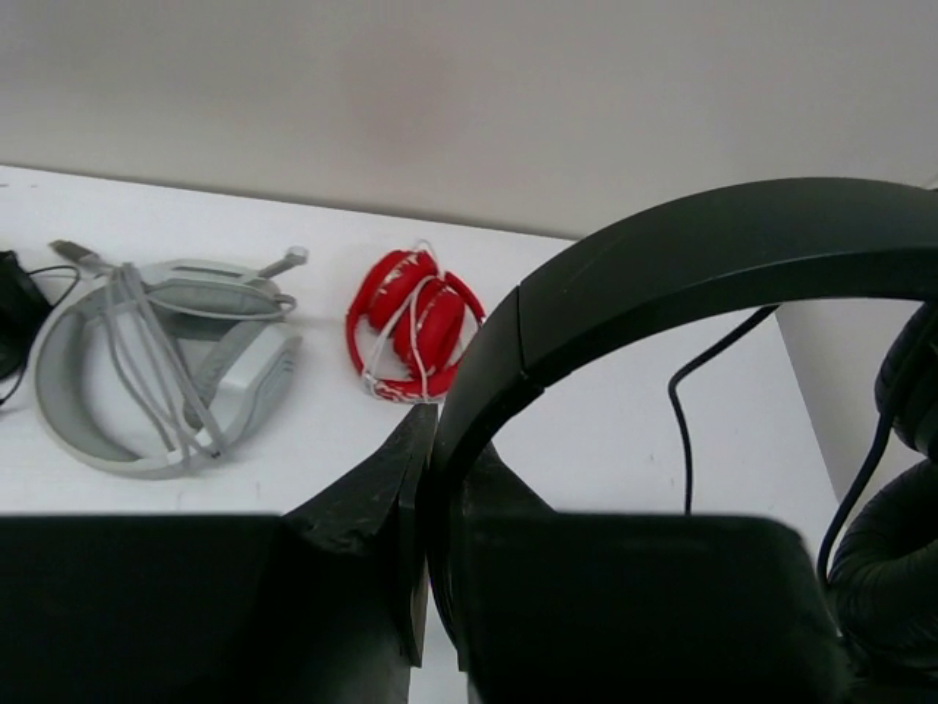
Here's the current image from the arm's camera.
When the headphones at [412, 301] and the earcup at [884, 575] are compared by camera distance, the farther is the headphones.
Edge to edge, the headphones at [412, 301] spans 11.3 cm.
